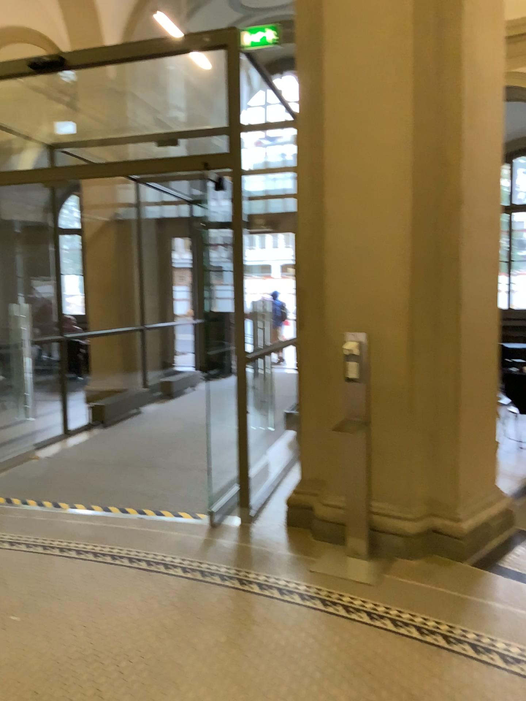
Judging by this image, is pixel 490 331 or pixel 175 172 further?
pixel 175 172

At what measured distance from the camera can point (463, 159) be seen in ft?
11.0

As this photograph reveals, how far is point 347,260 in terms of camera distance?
3.59 m

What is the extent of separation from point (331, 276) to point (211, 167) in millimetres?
1172

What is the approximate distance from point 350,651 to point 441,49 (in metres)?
3.21

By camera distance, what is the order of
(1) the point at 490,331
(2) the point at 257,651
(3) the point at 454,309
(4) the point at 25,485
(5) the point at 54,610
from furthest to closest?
(4) the point at 25,485, (1) the point at 490,331, (3) the point at 454,309, (5) the point at 54,610, (2) the point at 257,651

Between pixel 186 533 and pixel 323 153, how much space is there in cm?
260

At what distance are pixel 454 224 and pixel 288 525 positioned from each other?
220cm

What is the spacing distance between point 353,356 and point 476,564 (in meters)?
1.39

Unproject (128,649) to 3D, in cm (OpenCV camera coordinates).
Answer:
(-60, 134, 260)

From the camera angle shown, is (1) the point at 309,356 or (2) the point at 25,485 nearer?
(1) the point at 309,356

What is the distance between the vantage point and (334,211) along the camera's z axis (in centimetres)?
361

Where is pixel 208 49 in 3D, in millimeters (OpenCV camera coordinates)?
(-371, -1988, 3881)

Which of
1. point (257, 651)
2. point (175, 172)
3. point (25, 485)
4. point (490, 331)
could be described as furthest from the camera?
point (25, 485)

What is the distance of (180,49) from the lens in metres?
3.88

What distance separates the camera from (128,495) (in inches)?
179

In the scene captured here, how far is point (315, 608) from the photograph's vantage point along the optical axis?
2.91m

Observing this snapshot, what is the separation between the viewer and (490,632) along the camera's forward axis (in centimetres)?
269

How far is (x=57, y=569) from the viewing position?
3.39 metres

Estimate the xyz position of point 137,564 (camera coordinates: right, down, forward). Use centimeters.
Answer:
(-75, 127, 343)

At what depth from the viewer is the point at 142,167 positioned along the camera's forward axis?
4.02m

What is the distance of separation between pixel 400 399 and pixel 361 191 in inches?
50.1
